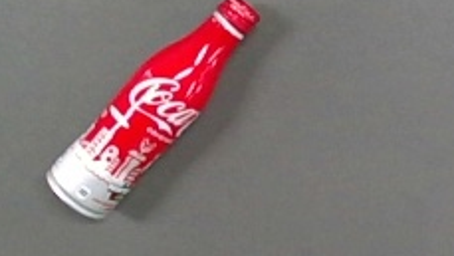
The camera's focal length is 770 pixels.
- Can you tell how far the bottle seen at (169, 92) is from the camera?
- 51.6 cm
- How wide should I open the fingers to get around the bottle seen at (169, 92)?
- 4.8 cm
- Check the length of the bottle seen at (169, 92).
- 18.7 cm
